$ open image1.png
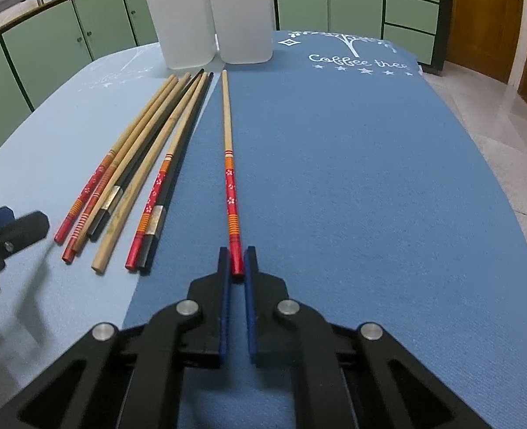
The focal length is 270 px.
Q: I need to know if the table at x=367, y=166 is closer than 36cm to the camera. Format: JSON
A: {"answer": true}
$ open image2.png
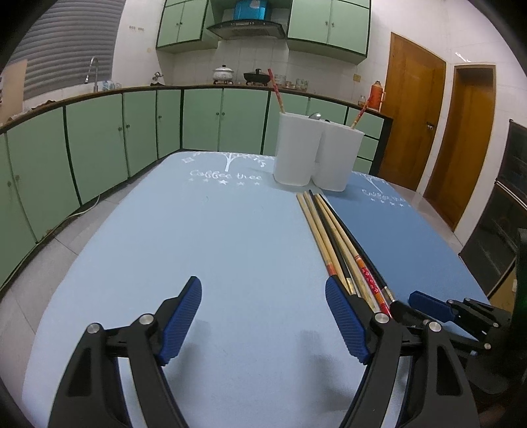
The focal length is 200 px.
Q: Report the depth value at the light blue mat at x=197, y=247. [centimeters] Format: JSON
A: {"answer_cm": 20.0}
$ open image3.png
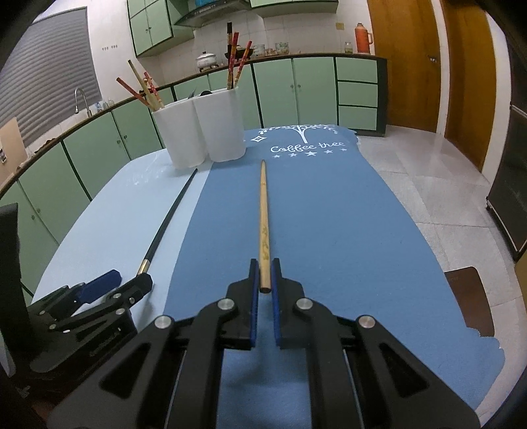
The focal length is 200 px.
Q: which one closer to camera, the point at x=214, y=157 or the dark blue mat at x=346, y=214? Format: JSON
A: {"answer": "dark blue mat at x=346, y=214"}
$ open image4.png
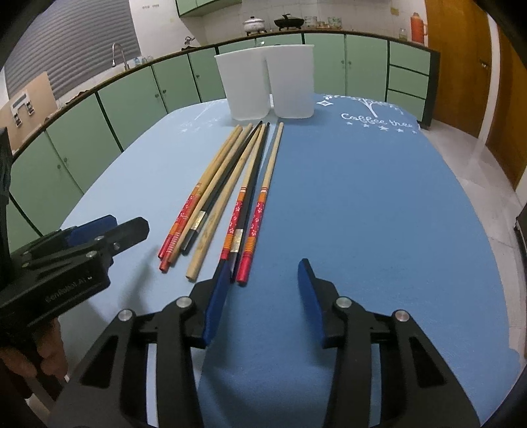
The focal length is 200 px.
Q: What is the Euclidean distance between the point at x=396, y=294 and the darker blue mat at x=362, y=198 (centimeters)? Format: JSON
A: {"answer_cm": 9.0}
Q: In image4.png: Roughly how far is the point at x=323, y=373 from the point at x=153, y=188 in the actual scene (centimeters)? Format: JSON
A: {"answer_cm": 24.7}
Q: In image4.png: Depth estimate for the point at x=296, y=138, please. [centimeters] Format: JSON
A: {"answer_cm": 24.7}
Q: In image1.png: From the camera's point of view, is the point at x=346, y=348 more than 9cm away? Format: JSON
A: {"answer": false}
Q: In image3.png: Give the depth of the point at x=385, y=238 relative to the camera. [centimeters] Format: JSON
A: {"answer_cm": 16.9}
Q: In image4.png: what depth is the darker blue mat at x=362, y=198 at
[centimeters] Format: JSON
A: {"answer_cm": 16.5}
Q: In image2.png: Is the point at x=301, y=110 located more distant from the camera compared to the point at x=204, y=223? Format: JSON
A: {"answer": true}
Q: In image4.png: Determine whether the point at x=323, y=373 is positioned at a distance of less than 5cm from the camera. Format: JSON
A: {"answer": false}
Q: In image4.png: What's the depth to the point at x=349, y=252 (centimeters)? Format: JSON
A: {"answer_cm": 13.2}
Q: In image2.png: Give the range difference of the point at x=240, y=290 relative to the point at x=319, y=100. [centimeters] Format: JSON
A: {"answer_cm": -137.5}
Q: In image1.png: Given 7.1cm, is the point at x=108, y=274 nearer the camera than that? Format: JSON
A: {"answer": false}
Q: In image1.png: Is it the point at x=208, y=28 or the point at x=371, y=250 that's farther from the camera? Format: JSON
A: {"answer": "point at x=208, y=28"}
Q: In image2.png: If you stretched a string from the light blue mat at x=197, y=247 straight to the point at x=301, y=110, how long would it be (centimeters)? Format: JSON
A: {"answer_cm": 183.7}
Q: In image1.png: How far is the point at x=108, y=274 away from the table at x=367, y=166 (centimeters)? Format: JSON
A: {"answer_cm": 17.4}
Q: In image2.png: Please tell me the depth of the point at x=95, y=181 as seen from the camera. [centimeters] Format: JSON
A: {"answer_cm": 102.4}
